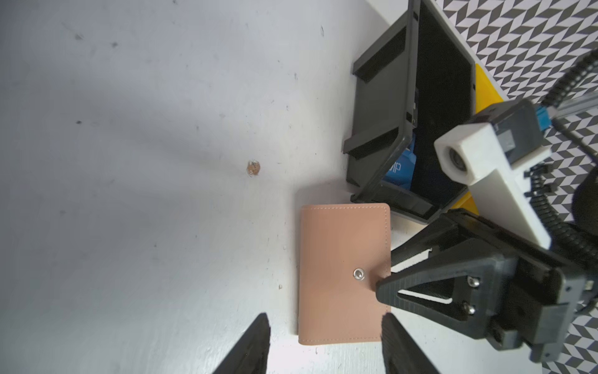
Your fingertips get to the black bin at pixel <379, 107> if you move the hand 59 millimeters right, 73 millimeters up and 146 millimeters forward.
